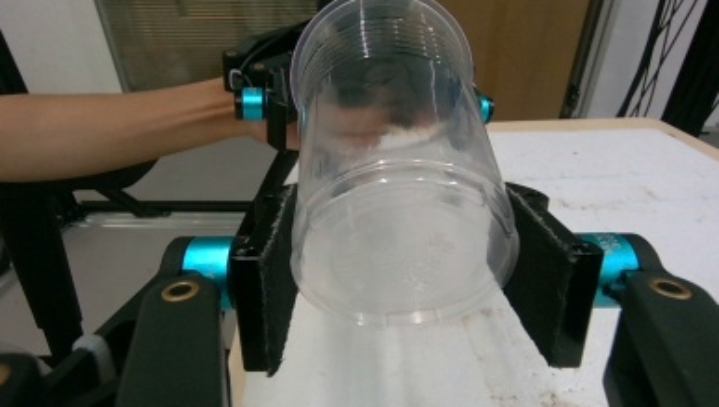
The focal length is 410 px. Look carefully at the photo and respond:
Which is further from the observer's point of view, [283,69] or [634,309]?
[283,69]

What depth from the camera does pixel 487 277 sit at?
0.095 meters

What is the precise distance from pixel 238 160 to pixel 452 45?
1621mm

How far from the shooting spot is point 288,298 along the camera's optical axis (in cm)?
9.6

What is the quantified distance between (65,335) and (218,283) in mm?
559

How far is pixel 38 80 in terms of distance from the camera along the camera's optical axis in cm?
220.6

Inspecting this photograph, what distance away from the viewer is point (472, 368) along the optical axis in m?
0.242

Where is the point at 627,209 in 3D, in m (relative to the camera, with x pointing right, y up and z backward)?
(0.257, -0.005, -0.389)

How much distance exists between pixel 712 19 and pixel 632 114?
300 mm

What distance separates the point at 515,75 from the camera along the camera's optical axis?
71.56 inches

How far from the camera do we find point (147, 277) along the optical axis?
1.176 m

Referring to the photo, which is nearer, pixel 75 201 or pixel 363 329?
pixel 363 329

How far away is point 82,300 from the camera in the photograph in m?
1.107

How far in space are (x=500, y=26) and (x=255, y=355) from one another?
1905 mm

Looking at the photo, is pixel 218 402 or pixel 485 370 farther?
pixel 485 370

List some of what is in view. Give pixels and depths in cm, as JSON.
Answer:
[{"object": "cup", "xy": [398, 177], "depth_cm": 8.2}]

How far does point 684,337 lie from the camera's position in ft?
0.196

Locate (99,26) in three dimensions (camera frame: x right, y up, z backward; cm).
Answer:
(-136.5, 92.7, -206.9)
